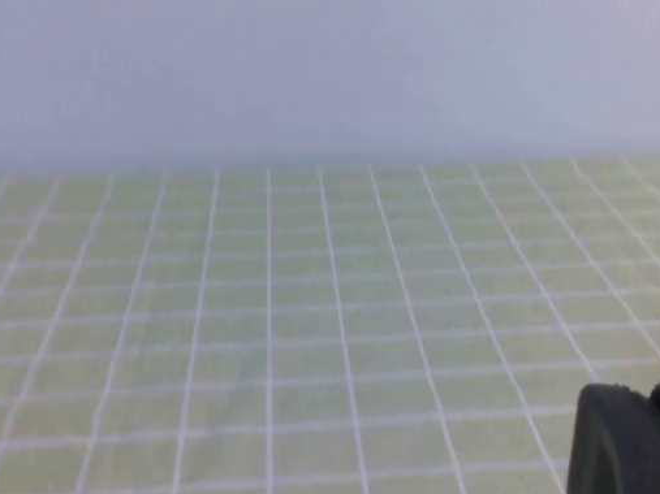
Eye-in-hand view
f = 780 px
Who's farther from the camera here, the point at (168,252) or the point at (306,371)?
the point at (168,252)
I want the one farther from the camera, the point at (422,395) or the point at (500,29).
the point at (500,29)
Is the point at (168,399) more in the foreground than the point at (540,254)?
yes
